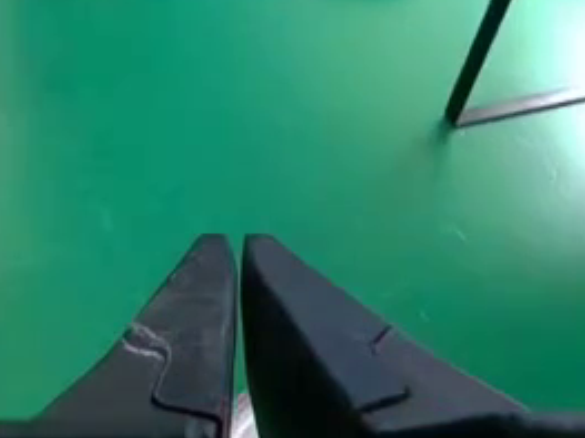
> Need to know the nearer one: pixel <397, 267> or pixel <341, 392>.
Closer: pixel <341, 392>
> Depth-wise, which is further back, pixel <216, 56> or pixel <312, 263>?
Pixel <216, 56> is deeper.
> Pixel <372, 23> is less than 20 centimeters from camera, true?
No.
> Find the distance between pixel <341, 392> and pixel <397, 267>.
It comes to 28.2 centimeters.
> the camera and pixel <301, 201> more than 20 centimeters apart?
Yes.
